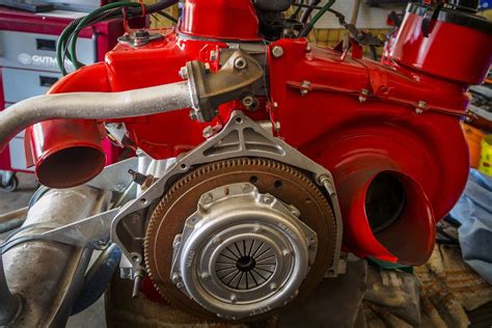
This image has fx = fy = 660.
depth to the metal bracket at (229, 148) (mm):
950
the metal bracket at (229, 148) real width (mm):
295
